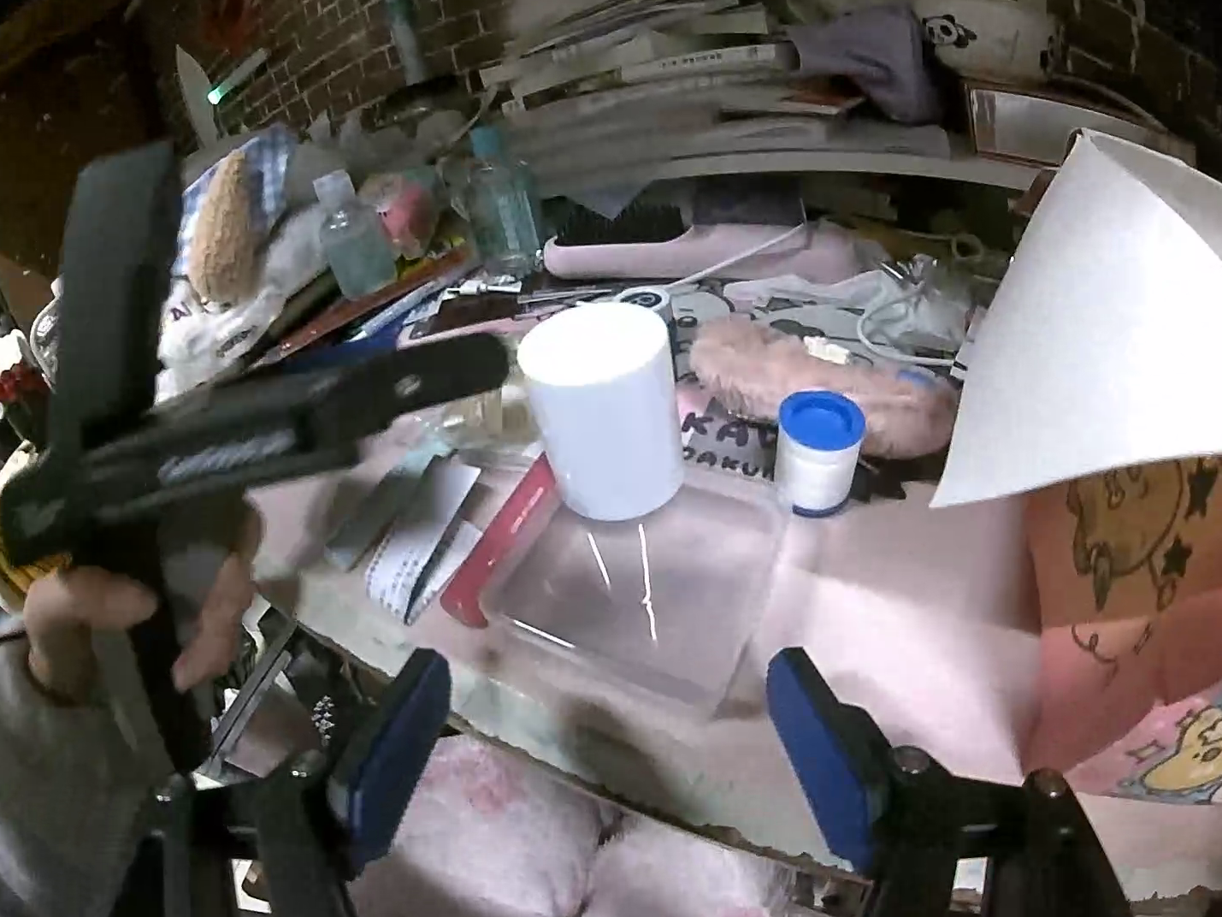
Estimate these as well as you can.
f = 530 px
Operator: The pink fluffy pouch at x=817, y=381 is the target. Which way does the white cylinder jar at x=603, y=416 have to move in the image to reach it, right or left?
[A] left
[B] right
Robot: B
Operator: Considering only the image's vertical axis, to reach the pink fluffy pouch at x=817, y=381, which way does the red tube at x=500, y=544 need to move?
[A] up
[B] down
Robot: A
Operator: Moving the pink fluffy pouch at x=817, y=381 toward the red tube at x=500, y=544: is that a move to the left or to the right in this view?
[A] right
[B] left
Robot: B
